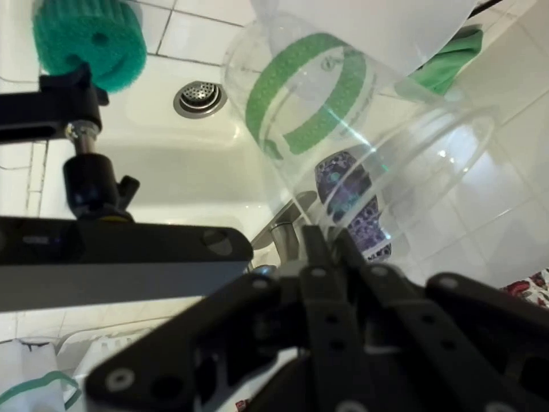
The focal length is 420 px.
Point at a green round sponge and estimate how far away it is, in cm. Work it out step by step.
Location: (87, 30)
Endpoints: (36, 46), (145, 46)
Size in pixels = 145 - 36 = 109 px
Real size ≈ 9.5 cm
Depth = focal length × real size / size in pixels = 420 × 9.5 / 109 = 36.6 cm
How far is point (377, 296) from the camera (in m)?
0.11
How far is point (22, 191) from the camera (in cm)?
61.7
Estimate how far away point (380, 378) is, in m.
0.09
